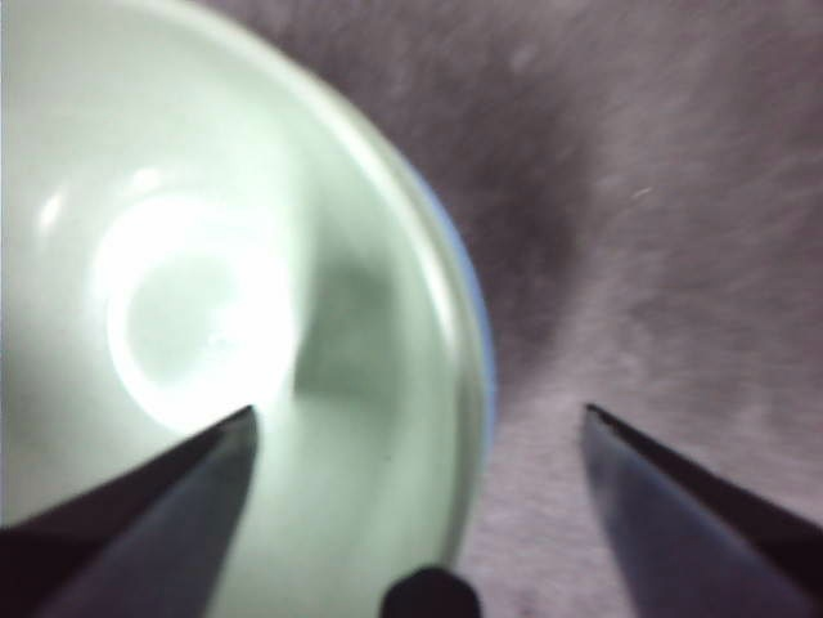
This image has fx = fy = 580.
Hey, is the hand aimed at the top green bowl @ (193, 322) to within about 0.031 meters? Yes or no? No
Along the approach axis only, how far from the fingertips to the top green bowl @ (193, 322), in meters? Approx. 0.041 meters.
